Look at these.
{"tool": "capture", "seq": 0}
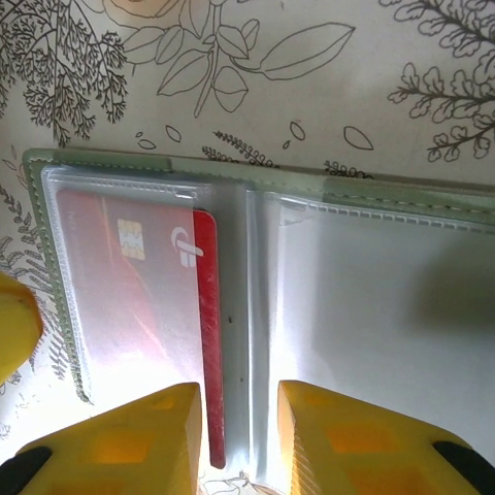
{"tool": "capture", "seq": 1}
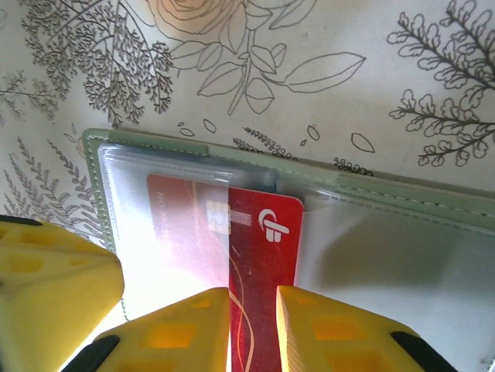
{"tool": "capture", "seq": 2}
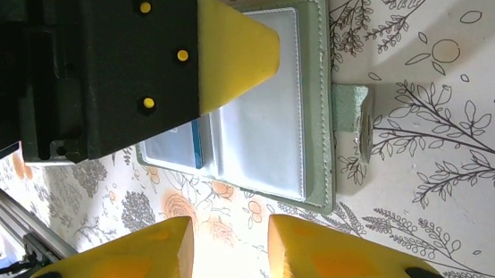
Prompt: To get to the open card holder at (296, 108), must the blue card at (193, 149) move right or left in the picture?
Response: right

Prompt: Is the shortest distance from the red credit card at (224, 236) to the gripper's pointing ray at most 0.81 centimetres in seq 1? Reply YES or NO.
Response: NO

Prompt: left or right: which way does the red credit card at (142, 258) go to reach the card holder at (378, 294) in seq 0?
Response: right

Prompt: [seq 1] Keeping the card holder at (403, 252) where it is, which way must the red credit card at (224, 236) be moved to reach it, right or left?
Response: right

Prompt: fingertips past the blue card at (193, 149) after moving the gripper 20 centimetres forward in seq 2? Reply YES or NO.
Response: YES

